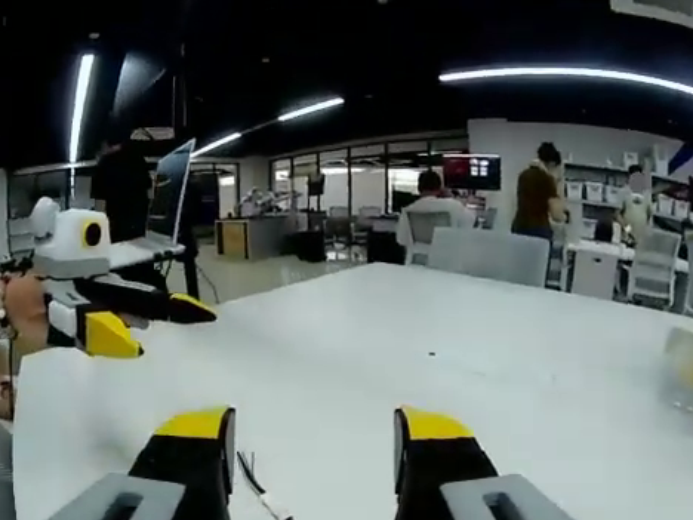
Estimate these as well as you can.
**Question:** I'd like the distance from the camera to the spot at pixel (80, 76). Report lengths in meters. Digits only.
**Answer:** 1.876

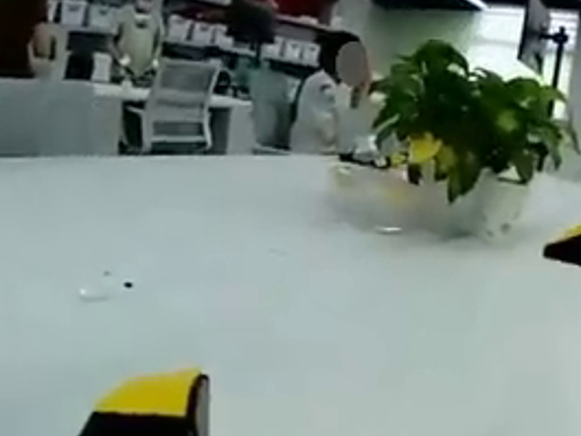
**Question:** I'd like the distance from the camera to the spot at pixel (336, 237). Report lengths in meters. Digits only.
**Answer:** 0.695

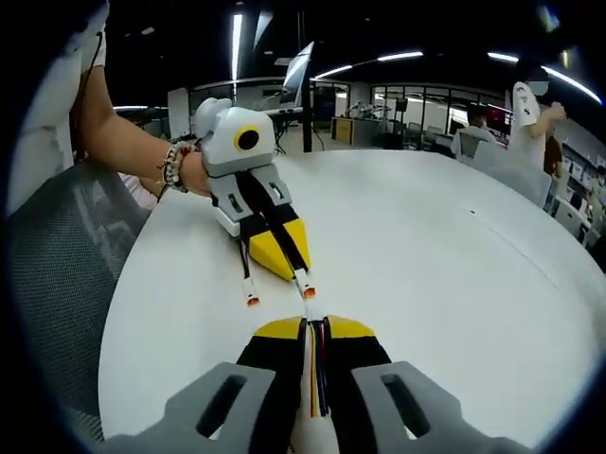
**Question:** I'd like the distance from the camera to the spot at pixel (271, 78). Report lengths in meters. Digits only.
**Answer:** 4.561

